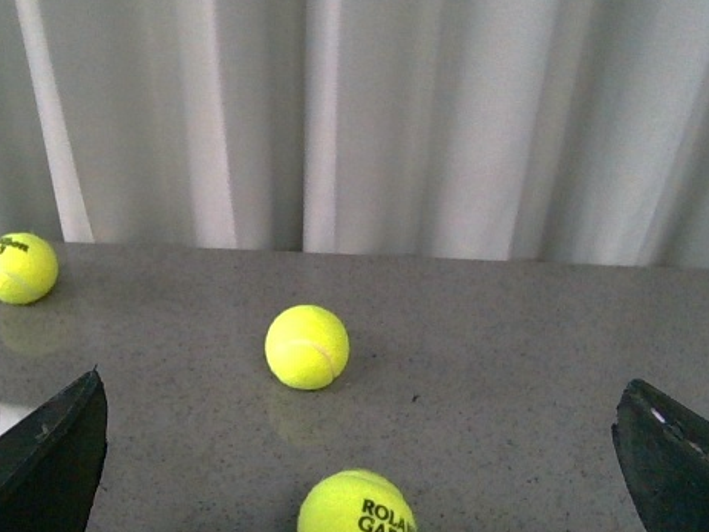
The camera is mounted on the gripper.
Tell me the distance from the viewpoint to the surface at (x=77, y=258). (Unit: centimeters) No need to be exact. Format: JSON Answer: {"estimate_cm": 65}
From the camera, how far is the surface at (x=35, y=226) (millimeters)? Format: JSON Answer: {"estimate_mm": 712}
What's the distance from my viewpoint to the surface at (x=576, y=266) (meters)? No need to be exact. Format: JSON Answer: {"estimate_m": 0.70}
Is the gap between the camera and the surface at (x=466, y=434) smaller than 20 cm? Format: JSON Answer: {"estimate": false}
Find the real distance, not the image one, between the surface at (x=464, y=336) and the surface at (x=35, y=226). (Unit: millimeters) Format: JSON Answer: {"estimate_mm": 521}
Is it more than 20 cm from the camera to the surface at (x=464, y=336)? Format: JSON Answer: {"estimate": true}
